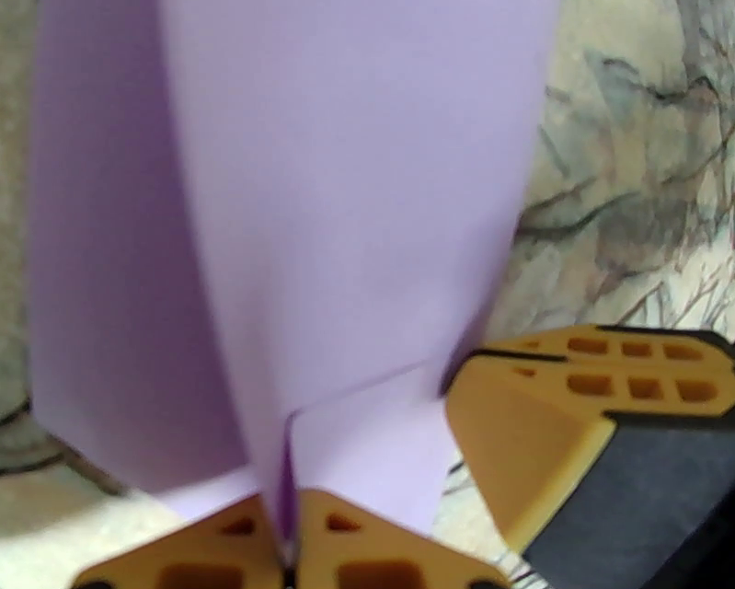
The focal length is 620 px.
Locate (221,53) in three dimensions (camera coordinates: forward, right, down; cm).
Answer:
(7.2, -1.8, -3.0)

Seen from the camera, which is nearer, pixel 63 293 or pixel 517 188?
pixel 63 293

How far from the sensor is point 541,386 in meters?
0.116

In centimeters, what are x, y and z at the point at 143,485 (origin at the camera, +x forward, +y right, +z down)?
(9.5, -3.6, 3.3)

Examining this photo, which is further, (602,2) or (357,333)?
(602,2)

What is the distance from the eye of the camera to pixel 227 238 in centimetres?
8.1

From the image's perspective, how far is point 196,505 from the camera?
3.95 inches

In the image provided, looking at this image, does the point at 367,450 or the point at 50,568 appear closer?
the point at 50,568

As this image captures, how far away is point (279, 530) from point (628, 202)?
0.139m

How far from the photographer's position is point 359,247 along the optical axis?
9.8 cm

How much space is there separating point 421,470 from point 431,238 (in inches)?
2.31

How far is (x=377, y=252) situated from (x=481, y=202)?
29 millimetres

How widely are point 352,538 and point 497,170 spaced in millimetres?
76

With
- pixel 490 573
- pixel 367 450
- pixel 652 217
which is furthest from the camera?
pixel 652 217

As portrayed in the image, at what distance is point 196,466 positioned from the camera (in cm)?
9.4

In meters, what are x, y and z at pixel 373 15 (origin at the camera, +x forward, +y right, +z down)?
(0.085, 0.002, -0.041)

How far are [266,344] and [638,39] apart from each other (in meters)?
0.133

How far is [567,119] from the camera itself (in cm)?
13.5

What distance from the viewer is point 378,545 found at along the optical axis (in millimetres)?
76

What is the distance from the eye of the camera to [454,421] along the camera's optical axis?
0.431 feet

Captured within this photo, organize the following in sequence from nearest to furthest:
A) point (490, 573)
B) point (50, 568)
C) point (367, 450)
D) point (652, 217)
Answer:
point (490, 573), point (50, 568), point (367, 450), point (652, 217)

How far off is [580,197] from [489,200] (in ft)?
0.137

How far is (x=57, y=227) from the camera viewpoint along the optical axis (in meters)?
0.072
